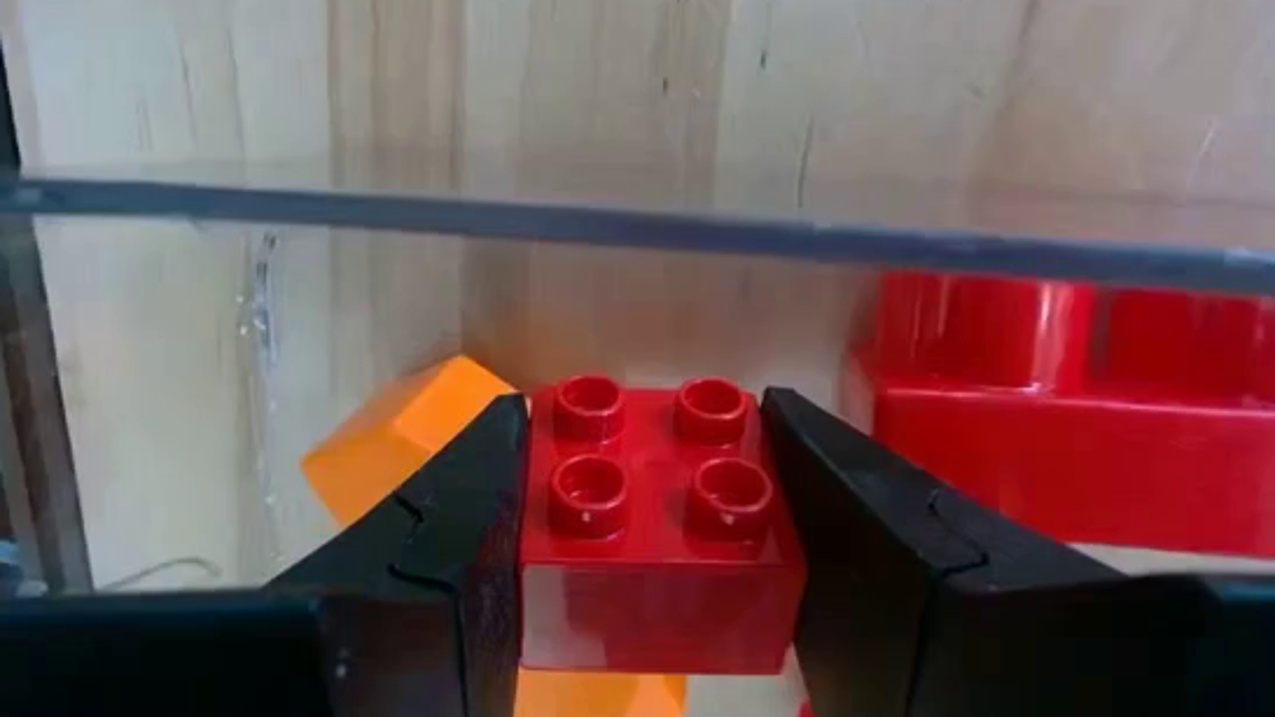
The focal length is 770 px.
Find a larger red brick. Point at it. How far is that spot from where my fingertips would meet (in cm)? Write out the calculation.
Where the fingertips would meet: pixel (659, 437), depth ~ 10.9 cm
Larger red brick: pixel (1105, 395), depth ~ 10.4 cm
Ahead = object depth - fingertip depth = 10.4 - 10.9 = -0.5 cm
Right of the fingertips ~ 6.1 cm
Down from the fingertips ~ -0.6 cm
Distance = sqrt(ahead**2 + right**2 + down**2) = sqrt((-0.5)**2 + 6.1**2 + (-0.6)**2) = 6.1 cm
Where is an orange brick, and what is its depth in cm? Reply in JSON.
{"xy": [391, 440], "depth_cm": 12.6}
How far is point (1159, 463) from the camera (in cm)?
10.2
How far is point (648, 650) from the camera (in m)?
0.087
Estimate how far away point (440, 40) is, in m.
0.131
